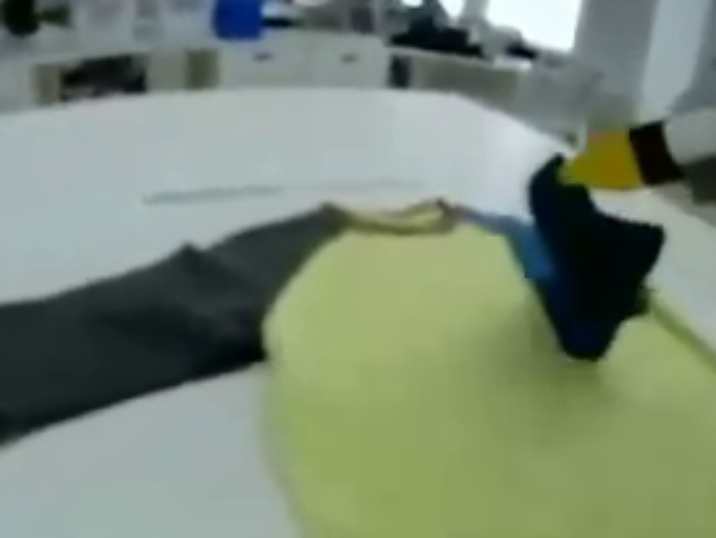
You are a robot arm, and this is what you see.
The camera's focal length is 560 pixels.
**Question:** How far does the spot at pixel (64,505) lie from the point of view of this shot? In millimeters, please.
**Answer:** ~199 millimeters

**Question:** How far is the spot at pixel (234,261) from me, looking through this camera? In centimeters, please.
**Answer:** ~41.0 centimeters

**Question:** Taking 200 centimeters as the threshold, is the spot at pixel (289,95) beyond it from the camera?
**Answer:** no

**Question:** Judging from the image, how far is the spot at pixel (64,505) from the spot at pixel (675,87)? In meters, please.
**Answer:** ~4.546 meters

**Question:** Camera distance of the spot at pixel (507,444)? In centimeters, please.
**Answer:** ~26.1 centimeters

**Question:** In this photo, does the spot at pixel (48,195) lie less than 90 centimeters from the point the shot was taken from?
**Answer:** yes

